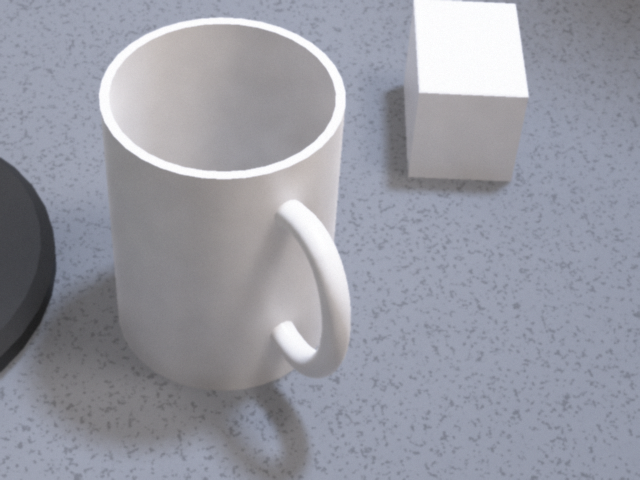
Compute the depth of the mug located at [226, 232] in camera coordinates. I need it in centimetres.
The camera is 45.9 centimetres from the mug located at [226, 232].
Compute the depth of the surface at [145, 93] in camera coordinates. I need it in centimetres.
The camera is 50.2 centimetres from the surface at [145, 93].
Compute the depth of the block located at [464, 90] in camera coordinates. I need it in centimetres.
The camera is 57.2 centimetres from the block located at [464, 90].
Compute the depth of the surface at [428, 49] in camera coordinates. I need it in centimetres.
The camera is 59.0 centimetres from the surface at [428, 49].
